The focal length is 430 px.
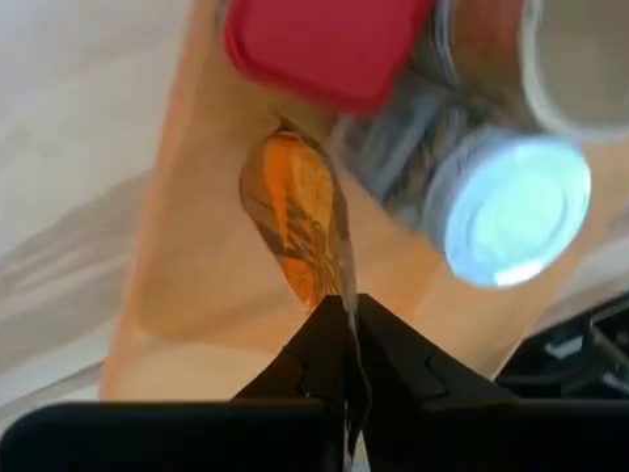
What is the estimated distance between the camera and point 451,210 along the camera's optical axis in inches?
4.34

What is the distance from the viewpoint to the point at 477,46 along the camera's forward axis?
0.326ft

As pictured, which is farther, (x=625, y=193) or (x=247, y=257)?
(x=625, y=193)

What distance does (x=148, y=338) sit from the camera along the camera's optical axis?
238 millimetres

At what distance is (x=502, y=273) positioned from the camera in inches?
4.94

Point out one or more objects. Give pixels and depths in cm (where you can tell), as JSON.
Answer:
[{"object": "orange bin", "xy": [185, 268], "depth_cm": 22.3}, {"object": "orange snack packet", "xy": [299, 226]}, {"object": "red-lidded jar", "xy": [323, 47], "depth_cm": 10.7}]

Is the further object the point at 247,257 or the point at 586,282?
the point at 586,282

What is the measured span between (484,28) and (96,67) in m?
0.15

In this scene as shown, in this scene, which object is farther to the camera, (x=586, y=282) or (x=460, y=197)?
(x=586, y=282)

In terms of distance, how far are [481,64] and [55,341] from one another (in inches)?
9.39

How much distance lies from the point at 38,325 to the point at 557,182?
0.24m

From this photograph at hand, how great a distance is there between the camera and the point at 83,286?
0.700 ft

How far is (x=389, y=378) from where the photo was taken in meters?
0.07

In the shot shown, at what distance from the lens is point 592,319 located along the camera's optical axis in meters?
0.31

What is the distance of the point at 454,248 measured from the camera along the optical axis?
0.12 metres

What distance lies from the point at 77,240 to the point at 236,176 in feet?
0.27

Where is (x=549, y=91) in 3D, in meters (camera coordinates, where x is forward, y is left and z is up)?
(0.095, -0.053, 0.032)

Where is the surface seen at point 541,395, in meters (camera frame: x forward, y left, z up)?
(0.321, -0.173, -0.121)
